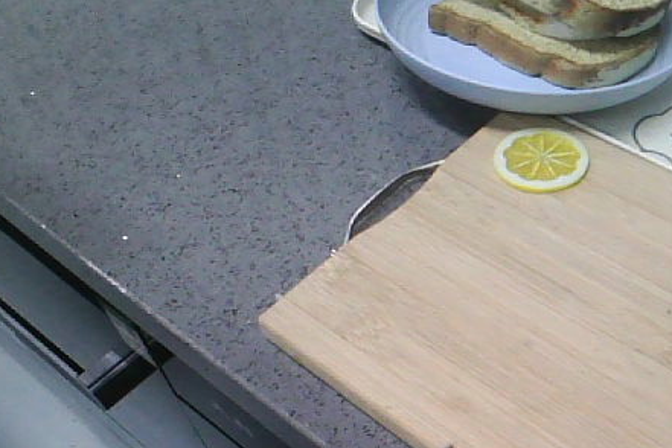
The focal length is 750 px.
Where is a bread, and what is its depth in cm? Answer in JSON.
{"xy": [570, 14], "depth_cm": 48.3}
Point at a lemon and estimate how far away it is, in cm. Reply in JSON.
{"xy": [537, 159], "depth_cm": 46.8}
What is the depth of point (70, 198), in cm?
49.2
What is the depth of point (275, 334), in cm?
40.3
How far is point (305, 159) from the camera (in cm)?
50.5
